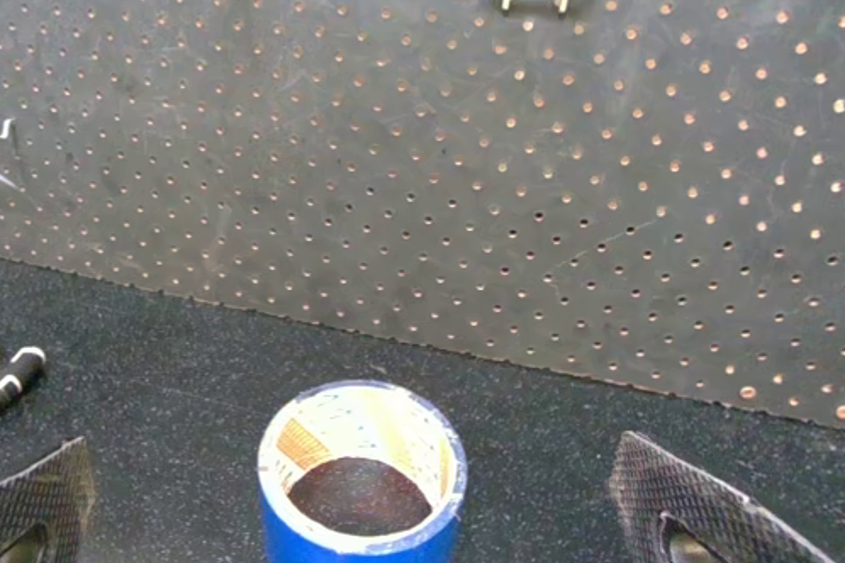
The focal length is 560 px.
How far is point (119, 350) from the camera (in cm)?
36.4
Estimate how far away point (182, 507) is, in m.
0.266
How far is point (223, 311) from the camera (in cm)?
40.9
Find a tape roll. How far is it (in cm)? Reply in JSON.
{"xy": [360, 419], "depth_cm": 28.5}
